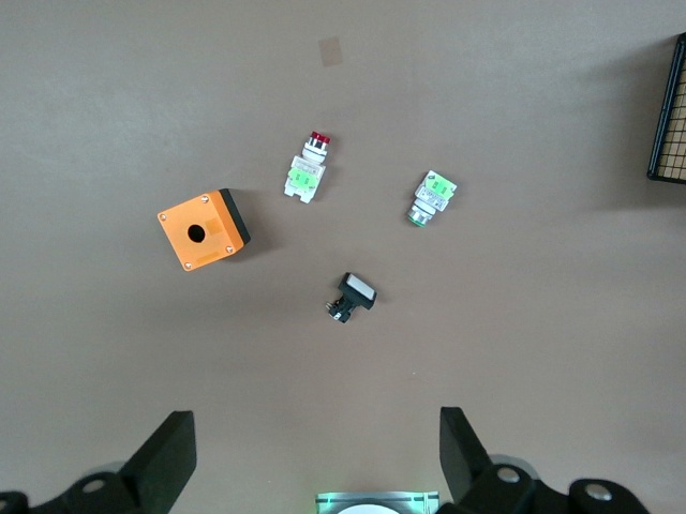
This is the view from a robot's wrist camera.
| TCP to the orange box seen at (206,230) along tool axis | 32.8 centimetres |
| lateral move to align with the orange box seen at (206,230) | left by 15.4 centimetres |
